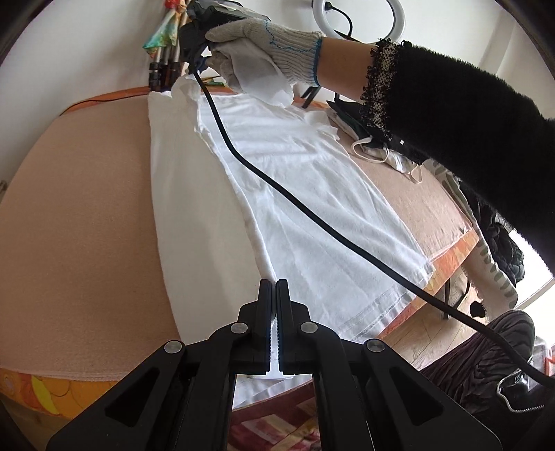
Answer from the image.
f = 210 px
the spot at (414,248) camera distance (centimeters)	27
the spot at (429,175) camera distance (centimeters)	59
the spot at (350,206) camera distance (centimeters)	27
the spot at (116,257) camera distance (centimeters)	15
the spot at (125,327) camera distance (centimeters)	12
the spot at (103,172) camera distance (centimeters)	19
